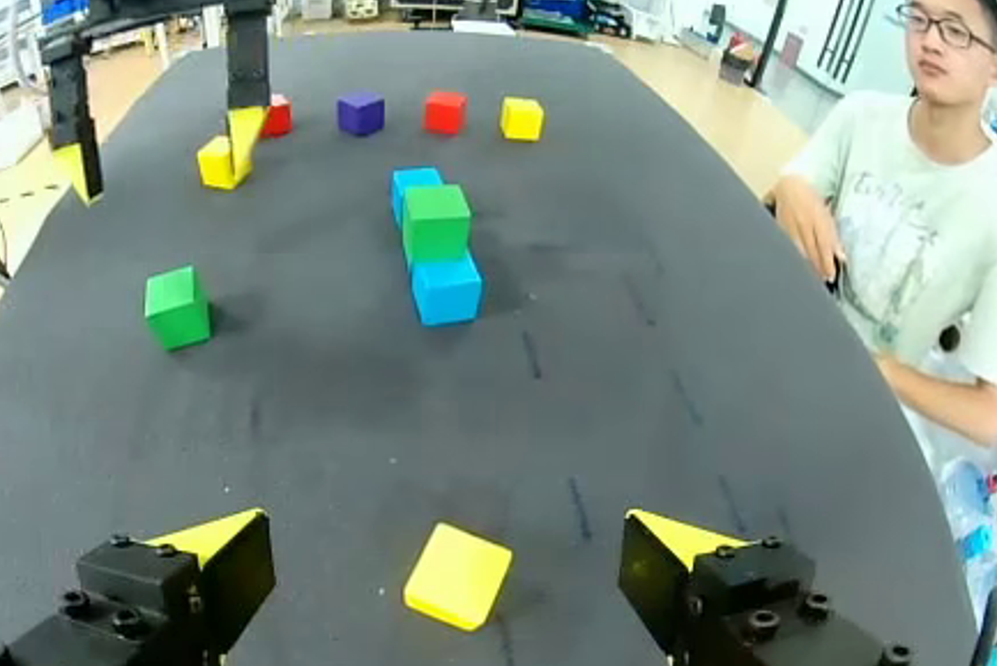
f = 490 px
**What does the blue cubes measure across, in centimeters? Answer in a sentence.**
The blue cubes has a width of 3.4 cm.

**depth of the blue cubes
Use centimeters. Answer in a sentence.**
The blue cubes is at a depth of 24.9 cm.

